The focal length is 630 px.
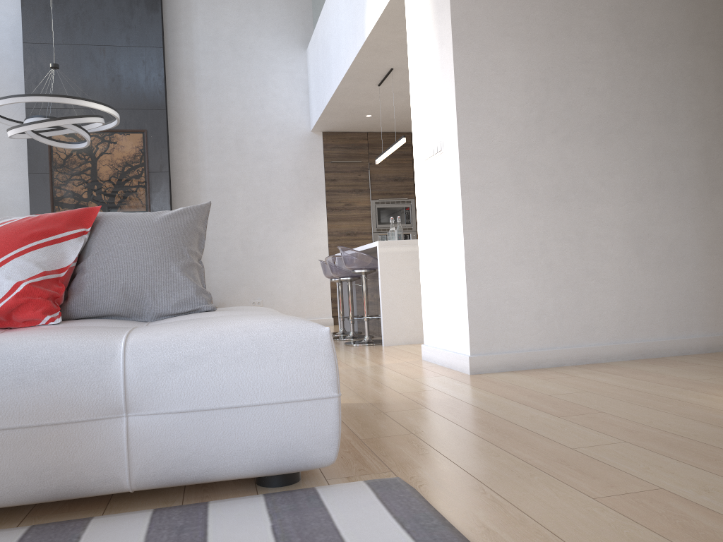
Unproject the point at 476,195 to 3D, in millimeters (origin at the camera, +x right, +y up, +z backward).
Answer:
(614, 406, -3352)

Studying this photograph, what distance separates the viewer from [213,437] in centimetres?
147

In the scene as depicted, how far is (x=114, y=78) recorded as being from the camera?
23.6 feet

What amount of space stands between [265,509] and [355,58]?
476 cm

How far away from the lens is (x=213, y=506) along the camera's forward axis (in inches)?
57.0

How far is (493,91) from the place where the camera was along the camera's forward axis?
3.39 meters

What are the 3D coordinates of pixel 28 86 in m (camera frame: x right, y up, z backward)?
(-3.72, 2.06, -7.00)

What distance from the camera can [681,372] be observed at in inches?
119

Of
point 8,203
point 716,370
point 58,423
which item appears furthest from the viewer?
point 8,203

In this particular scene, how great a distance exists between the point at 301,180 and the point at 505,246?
16.3 ft

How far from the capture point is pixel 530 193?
3424 mm

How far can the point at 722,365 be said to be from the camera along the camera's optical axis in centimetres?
317

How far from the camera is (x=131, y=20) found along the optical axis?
7.27 m

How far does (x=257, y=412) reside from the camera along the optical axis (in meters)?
1.49

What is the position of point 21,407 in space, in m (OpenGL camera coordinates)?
(-0.75, -0.30, -1.38)

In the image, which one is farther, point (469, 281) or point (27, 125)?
point (27, 125)

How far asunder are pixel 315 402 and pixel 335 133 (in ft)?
22.7

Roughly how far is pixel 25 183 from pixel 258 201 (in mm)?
2663

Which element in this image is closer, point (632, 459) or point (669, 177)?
point (632, 459)

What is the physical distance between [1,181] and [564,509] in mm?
7581

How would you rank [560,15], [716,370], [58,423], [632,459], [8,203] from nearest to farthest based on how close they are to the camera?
[58,423], [632,459], [716,370], [560,15], [8,203]

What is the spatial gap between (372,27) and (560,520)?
4.36 metres
